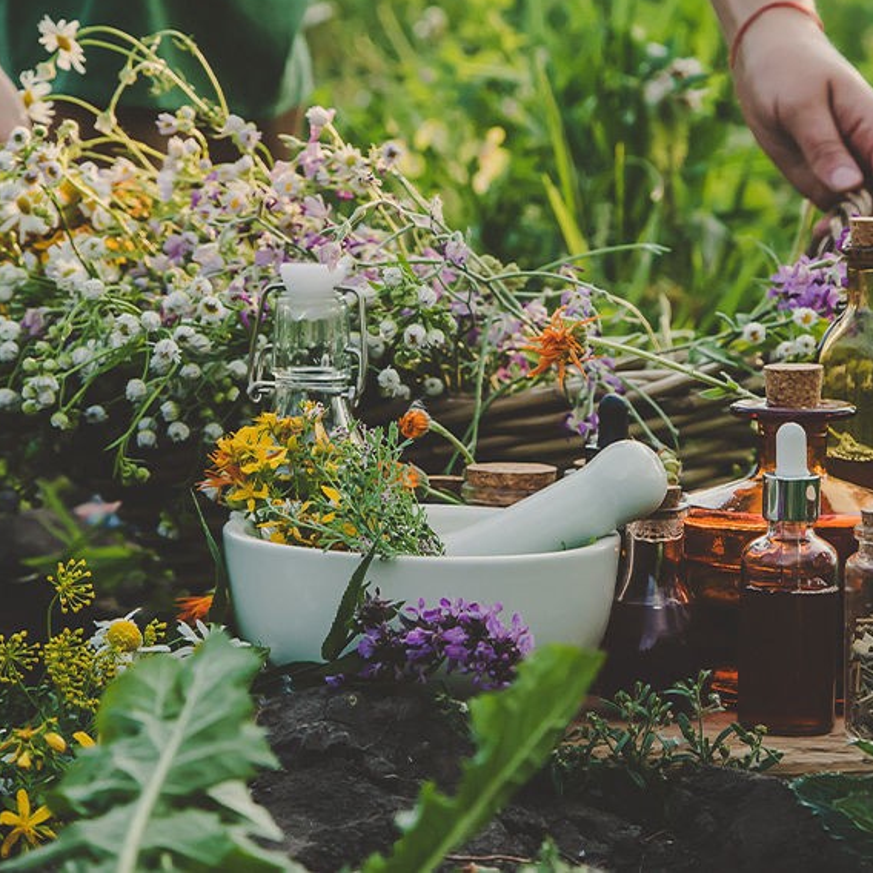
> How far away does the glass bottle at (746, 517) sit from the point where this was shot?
84.2 cm
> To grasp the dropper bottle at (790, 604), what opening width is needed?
3.4 cm
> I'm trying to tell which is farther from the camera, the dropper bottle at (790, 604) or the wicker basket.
the wicker basket
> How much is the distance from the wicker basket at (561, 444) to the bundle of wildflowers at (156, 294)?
17.7 cm
